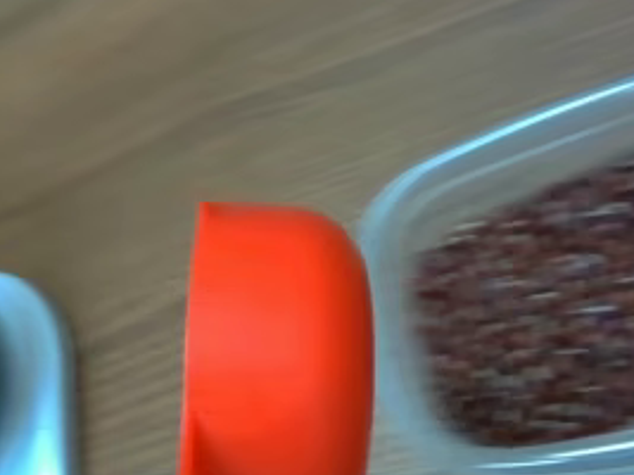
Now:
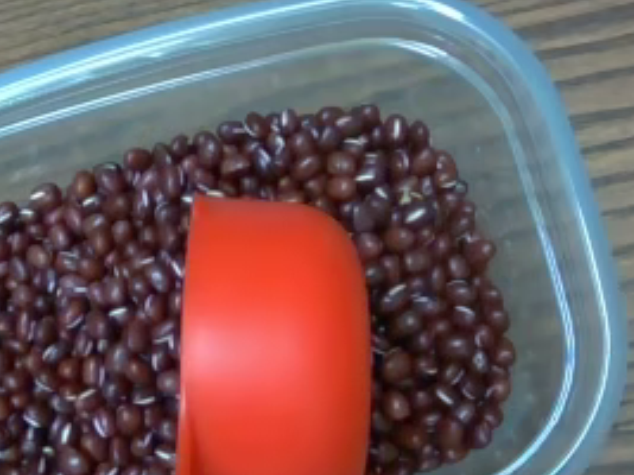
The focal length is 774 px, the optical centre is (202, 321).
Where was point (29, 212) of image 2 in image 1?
[472, 236]
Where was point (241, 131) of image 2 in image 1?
[633, 162]
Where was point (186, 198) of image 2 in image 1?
[595, 212]
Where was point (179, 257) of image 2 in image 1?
[594, 252]
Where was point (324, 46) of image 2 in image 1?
out of view
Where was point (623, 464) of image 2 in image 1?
out of view
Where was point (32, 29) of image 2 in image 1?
[436, 122]
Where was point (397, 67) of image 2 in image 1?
out of view
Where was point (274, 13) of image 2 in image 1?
out of view
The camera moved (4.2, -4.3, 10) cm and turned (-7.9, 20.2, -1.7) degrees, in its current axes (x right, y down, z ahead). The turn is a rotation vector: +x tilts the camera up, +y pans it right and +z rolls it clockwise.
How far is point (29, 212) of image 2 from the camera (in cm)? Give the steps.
In image 1: (472, 236)
Lens distortion: small
With the camera's turn undone = (472, 236) rotated by (7.9, -20.2, 1.7) degrees = (195, 137)
Parallax in x = 195 - 29 = 166 px
Pixels from centre = 195 - 202 = -7 px
Depth = (focal length * move right - pixels from centre * move ahead) / parallax = (774 * 4.2 - (-7) * 10) / 166 = (3250.8 - (-70)) / 166 = 3320.8 / 166 = 20.0 cm
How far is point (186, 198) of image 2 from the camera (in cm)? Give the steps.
In image 1: (595, 212)
Lens distortion: small
With the camera's turn undone = (595, 212) rotated by (7.9, -20.2, 1.7) degrees = (303, 124)
Parallax in x = 303 - 186 = 117 px
Pixels from centre = 303 - 202 = 101 px
Depth = (focal length * move right - pixels from centre * move ahead) / parallax = (774 * 4.2 - 101 * 10) / 117 = (3250.8 - 1010) / 117 = 2240.8 / 117 = 19.2 cm
